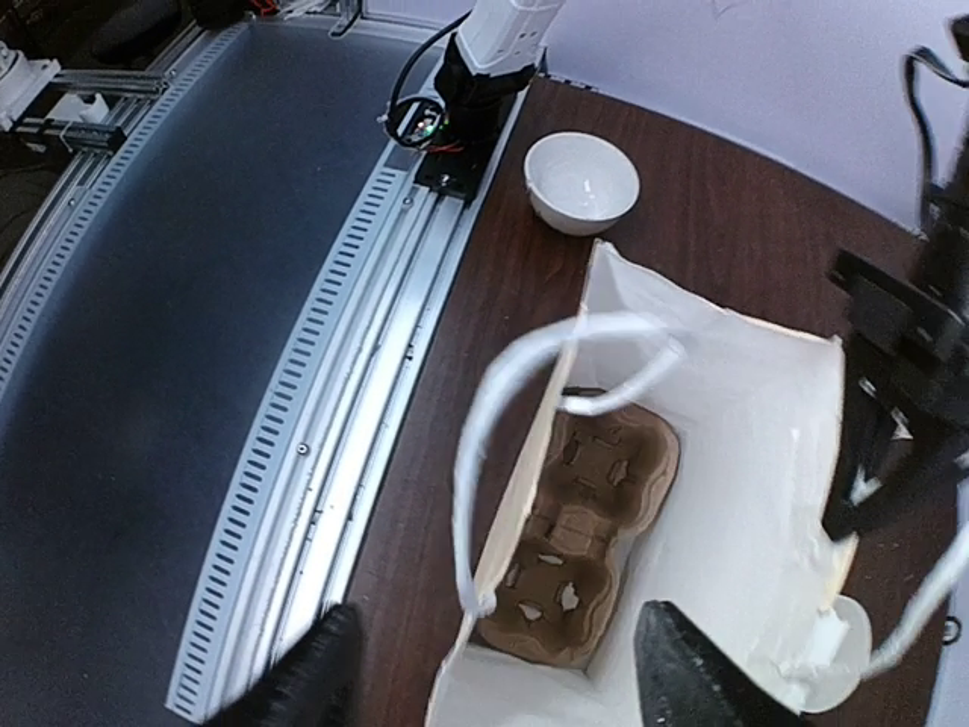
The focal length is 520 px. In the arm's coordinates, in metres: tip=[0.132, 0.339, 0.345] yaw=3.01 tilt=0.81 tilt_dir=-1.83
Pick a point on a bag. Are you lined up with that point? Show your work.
Bag: pixel (765, 602)
Where the gripper would land if lowered vertically: (446, 577)
Gap right in the picture: about 0.138 m
Gap up in the picture: about -0.015 m
Picture right, in the arm's axes = (cos(yaw), sin(yaw)) = (cos(3.01), sin(3.01)) = (-0.991, 0.131)
Picture up, in the arm's axes = (-sin(yaw), cos(yaw)) = (-0.131, -0.991)
Move = gap right * picture right + gap up * picture up = 0.138 * (-0.991, 0.131) + (-0.015) * (-0.131, -0.991) = (-0.135, 0.033) m
Target = tip + move = (0.132, 0.339) + (-0.135, 0.033) = (-0.003, 0.372) m
Length of the move = sqrt((-0.135)^2 + 0.033^2) = 0.139 m
Lined up (within 0.02 m)? 0.139 >= 0.02, so no
